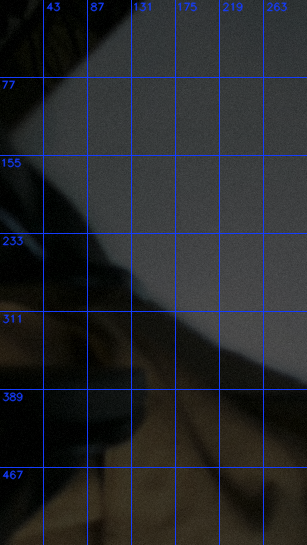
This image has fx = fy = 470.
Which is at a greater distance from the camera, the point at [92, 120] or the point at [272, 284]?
point at [272, 284]
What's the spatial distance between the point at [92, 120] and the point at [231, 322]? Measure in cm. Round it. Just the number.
9
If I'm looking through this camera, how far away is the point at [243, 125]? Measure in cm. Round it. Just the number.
16
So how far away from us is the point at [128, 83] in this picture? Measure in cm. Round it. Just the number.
15
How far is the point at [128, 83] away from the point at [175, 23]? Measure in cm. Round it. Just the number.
2
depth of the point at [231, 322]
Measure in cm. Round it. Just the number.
18
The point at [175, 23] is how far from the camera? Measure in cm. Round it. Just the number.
15
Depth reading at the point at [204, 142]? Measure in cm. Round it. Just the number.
16
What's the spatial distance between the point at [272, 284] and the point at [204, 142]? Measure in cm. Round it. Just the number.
6
